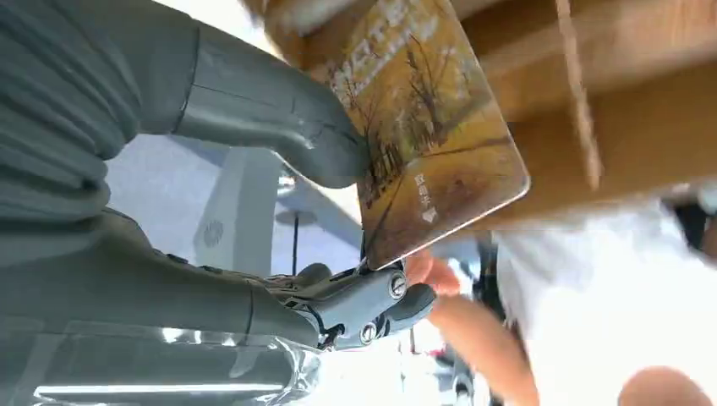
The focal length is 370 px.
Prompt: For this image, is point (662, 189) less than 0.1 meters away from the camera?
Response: no

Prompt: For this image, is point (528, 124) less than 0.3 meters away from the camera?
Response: yes

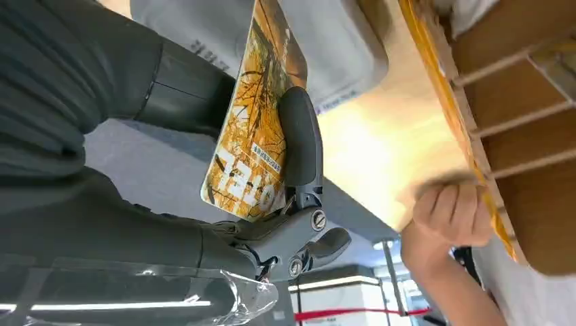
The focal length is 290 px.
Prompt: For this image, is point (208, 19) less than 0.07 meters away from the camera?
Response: no

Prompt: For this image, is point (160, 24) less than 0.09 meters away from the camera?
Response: no

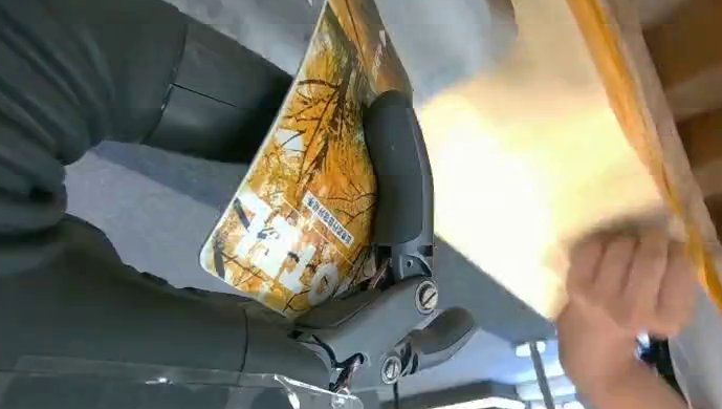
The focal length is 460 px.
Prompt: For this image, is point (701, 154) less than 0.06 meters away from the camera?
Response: no

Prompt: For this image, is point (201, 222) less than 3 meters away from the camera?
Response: yes

